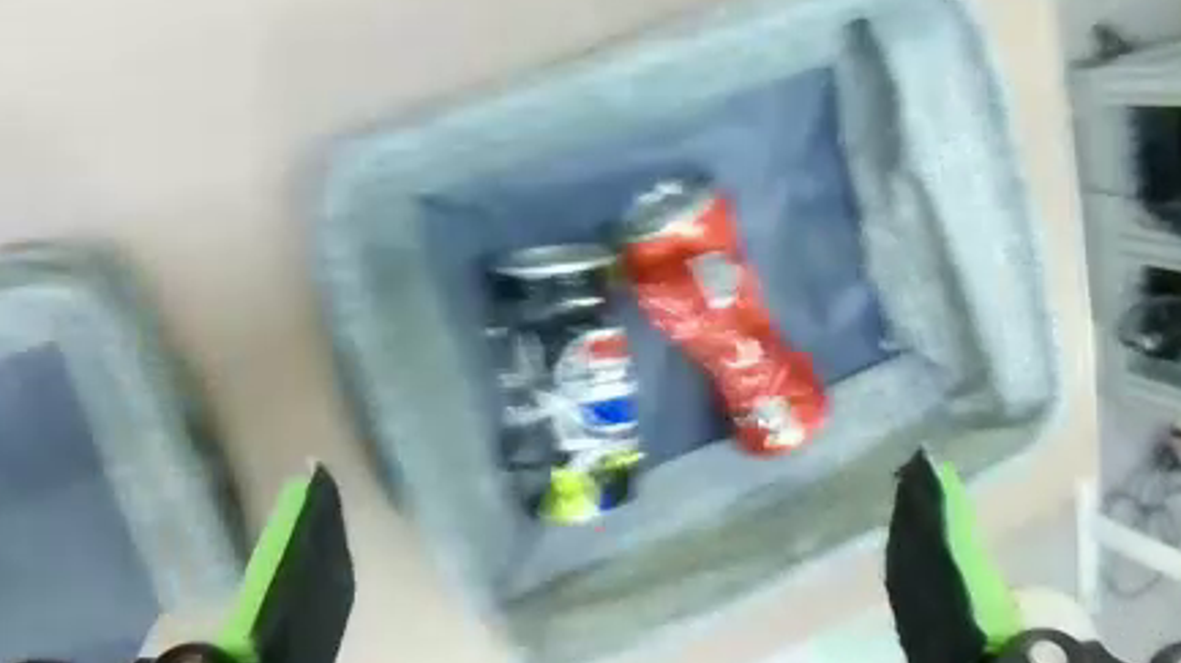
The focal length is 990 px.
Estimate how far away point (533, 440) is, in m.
0.40
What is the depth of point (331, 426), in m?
0.41
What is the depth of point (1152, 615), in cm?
188.3
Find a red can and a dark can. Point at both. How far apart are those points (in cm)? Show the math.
Red can: pixel (699, 290), depth ≈ 40.6 cm
Dark can: pixel (560, 345), depth ≈ 39.2 cm
Gap across the image ≈ 6.1 cm
Depth gap = 40.6 - 39.2 = 1.4 cm
Straight-line distance = sqrt(gap across the image^2 + depth gap^2) = sqrt(6.1^2 + 1.4^2) = 6.3 cm
